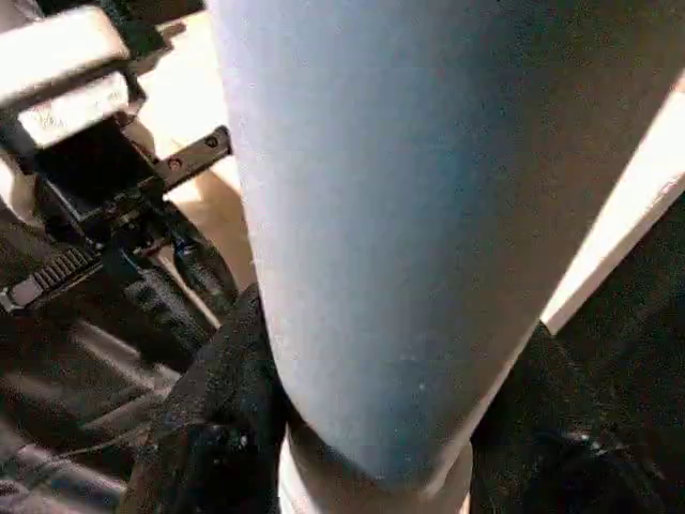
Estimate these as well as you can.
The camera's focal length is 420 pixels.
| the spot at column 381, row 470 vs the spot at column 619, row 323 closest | The spot at column 381, row 470. |
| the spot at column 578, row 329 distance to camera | 9.0 in. |
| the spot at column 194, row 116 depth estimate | 14.7 in. |
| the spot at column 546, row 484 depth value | 2.7 in. |
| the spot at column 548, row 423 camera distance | 2.8 in. |
